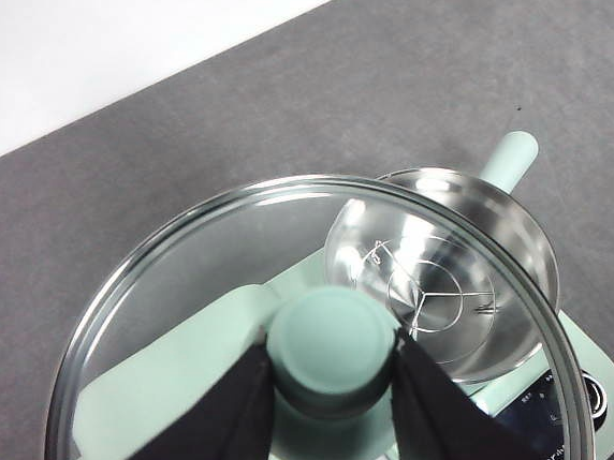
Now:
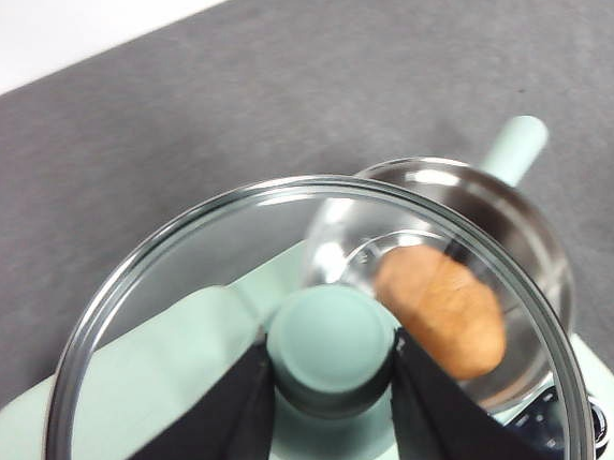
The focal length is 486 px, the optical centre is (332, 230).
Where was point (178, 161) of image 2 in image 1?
[211, 183]
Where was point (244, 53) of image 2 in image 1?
[266, 85]
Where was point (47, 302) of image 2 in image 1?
hidden
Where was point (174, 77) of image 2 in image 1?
[205, 110]
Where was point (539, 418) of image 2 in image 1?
[540, 396]
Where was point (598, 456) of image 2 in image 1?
[596, 428]
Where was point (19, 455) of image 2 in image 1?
[90, 432]
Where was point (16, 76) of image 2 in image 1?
[67, 114]
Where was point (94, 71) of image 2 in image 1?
[135, 107]
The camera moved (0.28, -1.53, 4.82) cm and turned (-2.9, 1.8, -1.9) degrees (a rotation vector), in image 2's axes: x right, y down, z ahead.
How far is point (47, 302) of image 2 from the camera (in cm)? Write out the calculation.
In image 1: hidden, so can't triangulate
Depth ≈ 39.3 cm
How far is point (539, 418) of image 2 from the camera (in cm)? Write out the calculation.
In image 1: (540, 396)
Lens distortion: small
With the camera's turn undone = (540, 396) rotated by (2.9, -1.8, 1.9) degrees = (514, 373)
Parallax in y = 373 − 418 = -45 px
Pixels from centre = 373 − 230 = 143 px
Depth = (focal length × move down − pixels from centre × move ahead) / parallax = (486 × (-1.53) − 143 × 4.82) / (-45) = (-743.58 − 689.26) / (-45) = -1432.84 / (-45) = 31.8 cm
